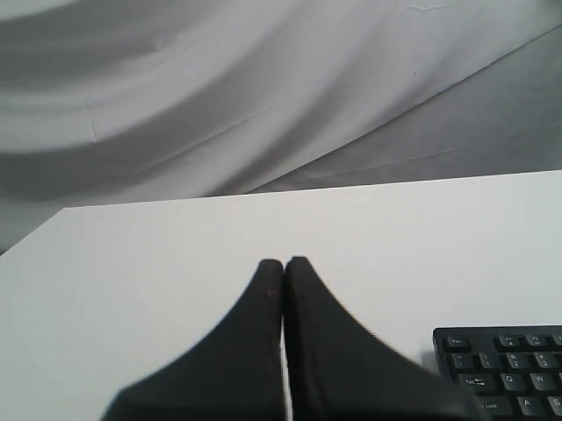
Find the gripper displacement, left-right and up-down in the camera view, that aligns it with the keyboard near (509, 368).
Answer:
15.5 cm to the right and 14.6 cm down, then it's aligned.
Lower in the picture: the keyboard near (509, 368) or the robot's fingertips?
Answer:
The keyboard near (509, 368) is lower in the picture.
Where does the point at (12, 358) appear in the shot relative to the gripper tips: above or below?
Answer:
In the shot, the point at (12, 358) is below the gripper tips.
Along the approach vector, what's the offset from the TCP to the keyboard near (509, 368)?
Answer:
Around 13.5 cm to go.
